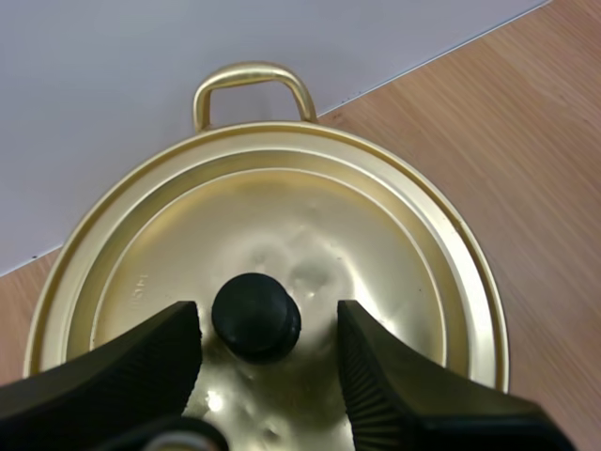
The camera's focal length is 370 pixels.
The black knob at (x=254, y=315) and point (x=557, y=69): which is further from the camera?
point (x=557, y=69)

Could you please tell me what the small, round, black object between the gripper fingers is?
A lid knob

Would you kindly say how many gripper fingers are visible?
Two

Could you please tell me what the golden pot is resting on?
A wooden surface

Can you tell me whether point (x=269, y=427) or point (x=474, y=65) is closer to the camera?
point (x=269, y=427)

